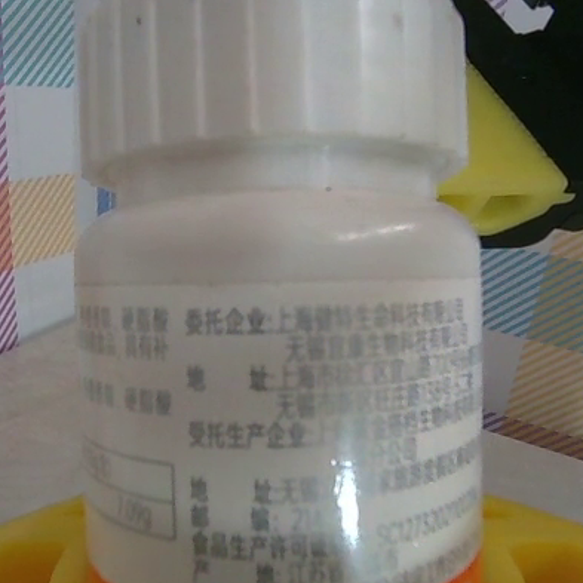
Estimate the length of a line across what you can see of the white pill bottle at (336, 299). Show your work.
Real span ≈ 4.2 cm
Edges: (76, 299), (479, 299)
Span in the image = 479 - 76 = 403 px
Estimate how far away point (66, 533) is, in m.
0.071
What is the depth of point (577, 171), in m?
0.109
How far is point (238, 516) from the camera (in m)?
0.050
